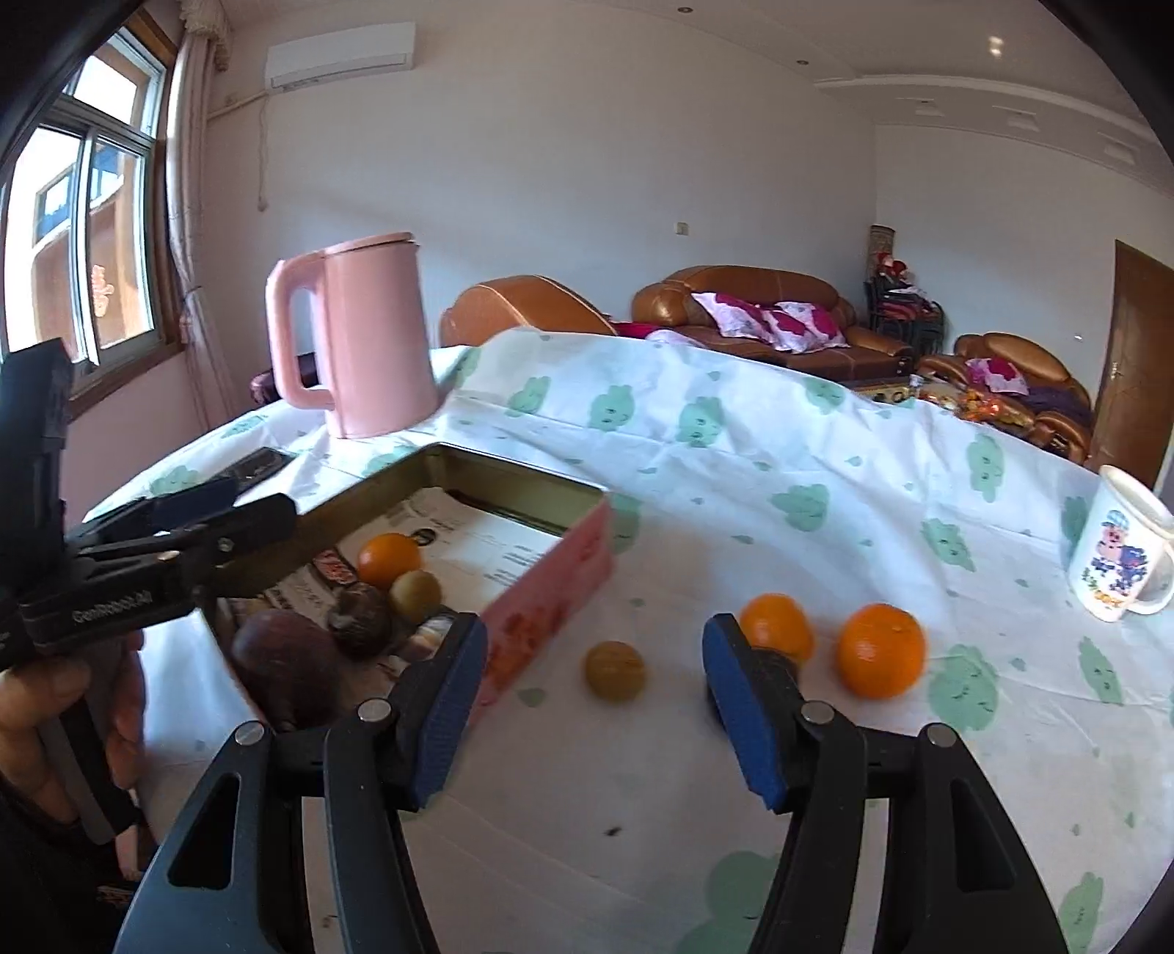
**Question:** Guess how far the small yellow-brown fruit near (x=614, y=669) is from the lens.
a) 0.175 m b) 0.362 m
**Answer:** a)

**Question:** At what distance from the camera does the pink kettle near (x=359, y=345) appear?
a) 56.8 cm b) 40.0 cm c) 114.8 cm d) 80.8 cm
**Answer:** b)

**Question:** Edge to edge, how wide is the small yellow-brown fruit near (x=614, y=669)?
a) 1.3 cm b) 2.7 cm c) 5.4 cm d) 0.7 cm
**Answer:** b)

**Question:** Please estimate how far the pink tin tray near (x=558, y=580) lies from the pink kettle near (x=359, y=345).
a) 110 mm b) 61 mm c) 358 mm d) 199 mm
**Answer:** c)

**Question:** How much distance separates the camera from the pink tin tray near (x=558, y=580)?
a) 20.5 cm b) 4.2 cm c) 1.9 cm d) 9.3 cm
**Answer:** a)

